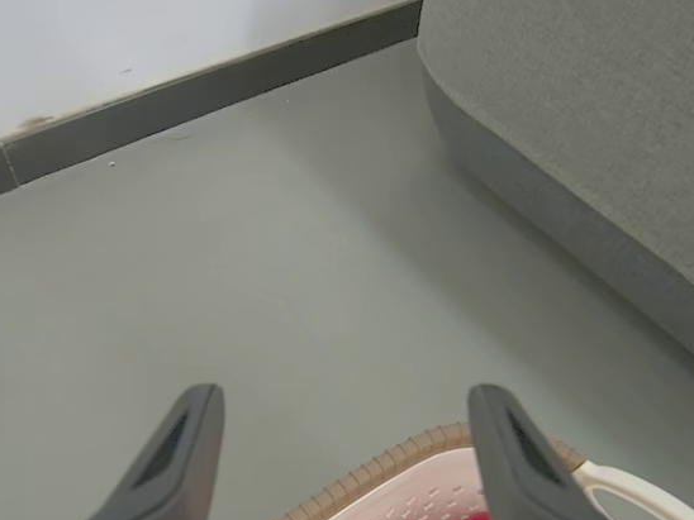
Where along the depth axis is pixel x=604, y=437, counting from the camera?
0.478 metres
Where along the depth axis is pixel x=204, y=187, counting from the camera?
0.625 metres
Where along the depth axis is pixel x=204, y=75, counting from the camera?
0.668 metres
Where along the depth axis is pixel x=3, y=256, counting from the camera?
0.554 metres
Where along the depth axis is pixel x=567, y=203, counting from the camera?
0.504 metres
